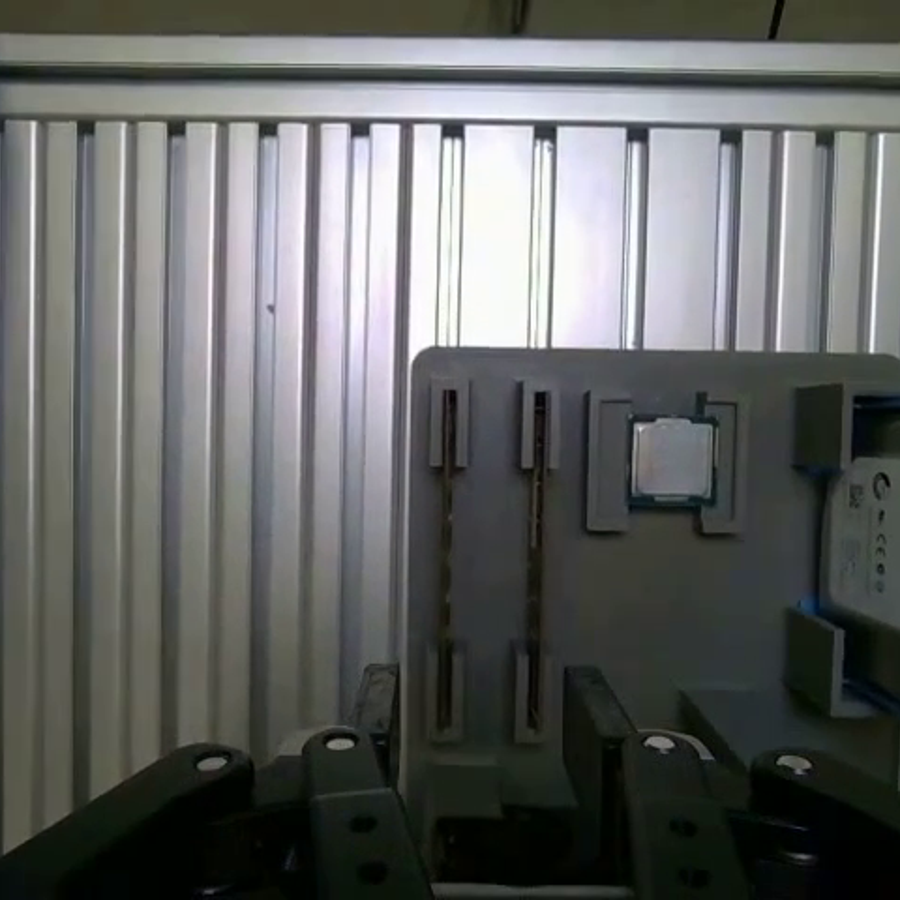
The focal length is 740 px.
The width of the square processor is 3.5 centimetres.
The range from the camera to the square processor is 29.8 centimetres.
